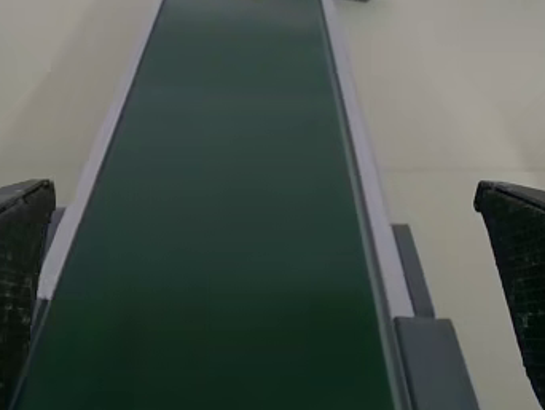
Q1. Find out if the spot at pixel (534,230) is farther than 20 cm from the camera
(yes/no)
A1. no

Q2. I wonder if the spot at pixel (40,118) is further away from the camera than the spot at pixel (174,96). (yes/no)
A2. yes

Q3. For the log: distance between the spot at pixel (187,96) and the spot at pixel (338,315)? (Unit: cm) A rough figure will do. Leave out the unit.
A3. 11

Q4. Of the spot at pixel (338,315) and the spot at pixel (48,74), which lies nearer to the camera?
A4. spot at pixel (338,315)

